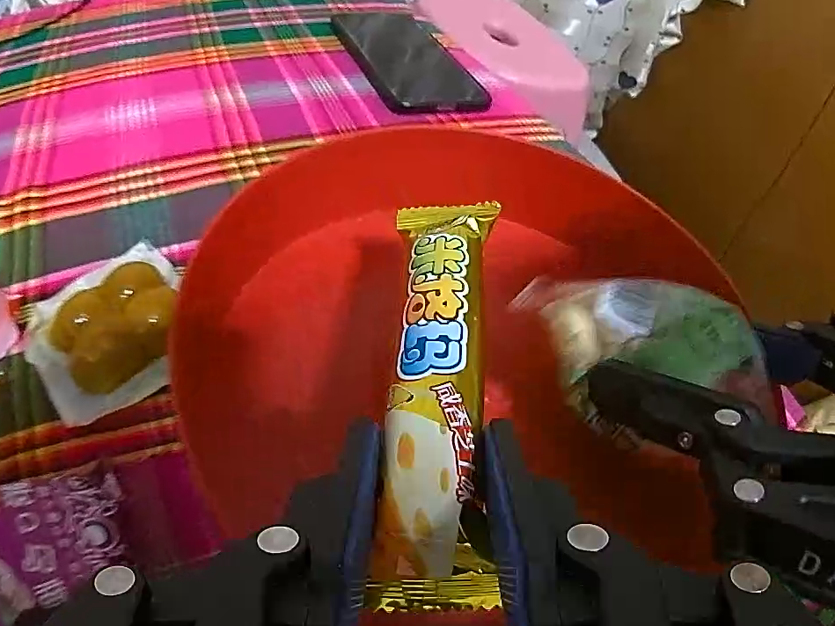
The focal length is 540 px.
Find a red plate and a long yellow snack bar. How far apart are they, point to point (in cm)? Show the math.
Red plate: pixel (284, 337), depth: about 19.9 cm
Long yellow snack bar: pixel (435, 392), depth: about 12.1 cm
Offset across the image: about 5.6 cm
Depth offset = 19.9 - 12.1 = 7.8 cm
Straight-line distance = sqrt(offset across the image^2 + depth offset^2) = sqrt(5.6^2 + 7.8^2) = 9.6 cm
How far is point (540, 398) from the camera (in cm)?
20.7
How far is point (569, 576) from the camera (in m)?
0.072
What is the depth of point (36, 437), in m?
0.156
